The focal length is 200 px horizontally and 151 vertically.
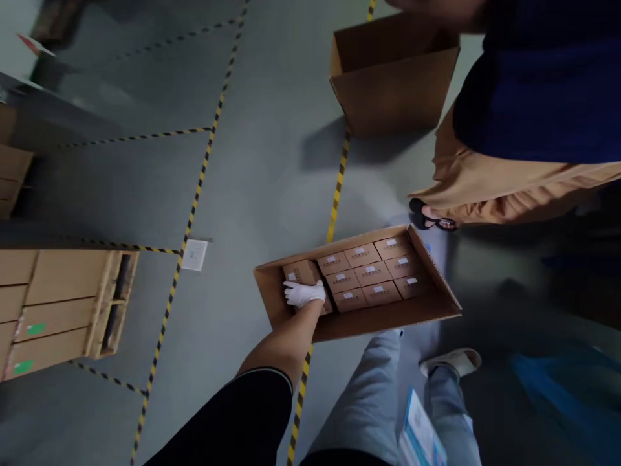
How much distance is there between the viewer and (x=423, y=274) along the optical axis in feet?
2.175

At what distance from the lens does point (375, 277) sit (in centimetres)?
72.6

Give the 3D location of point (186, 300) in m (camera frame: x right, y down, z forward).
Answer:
(-0.942, 0.697, 1.724)

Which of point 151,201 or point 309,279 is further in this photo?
point 151,201

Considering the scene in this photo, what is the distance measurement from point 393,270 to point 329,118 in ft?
4.311

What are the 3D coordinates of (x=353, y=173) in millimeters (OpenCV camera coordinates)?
(271, -479, 1233)

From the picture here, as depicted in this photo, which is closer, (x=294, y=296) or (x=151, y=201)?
(x=294, y=296)

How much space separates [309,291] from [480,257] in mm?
930

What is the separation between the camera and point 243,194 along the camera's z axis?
1.565 metres

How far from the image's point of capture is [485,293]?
88.2cm

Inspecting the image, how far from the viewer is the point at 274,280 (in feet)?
2.237

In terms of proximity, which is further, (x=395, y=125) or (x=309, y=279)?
(x=395, y=125)

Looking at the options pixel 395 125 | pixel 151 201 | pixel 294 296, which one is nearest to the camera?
pixel 294 296

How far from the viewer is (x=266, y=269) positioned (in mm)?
675

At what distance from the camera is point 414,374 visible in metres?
0.966

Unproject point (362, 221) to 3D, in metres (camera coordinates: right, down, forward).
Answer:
(0.321, -0.090, 1.214)

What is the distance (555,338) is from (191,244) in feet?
7.534

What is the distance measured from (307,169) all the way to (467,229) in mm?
1052

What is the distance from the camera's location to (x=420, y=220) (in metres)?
0.954

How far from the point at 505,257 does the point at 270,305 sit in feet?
3.711

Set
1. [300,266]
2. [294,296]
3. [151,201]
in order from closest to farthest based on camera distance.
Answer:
[294,296] < [300,266] < [151,201]

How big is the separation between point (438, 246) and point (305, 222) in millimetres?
792

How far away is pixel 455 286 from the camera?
94.5 cm
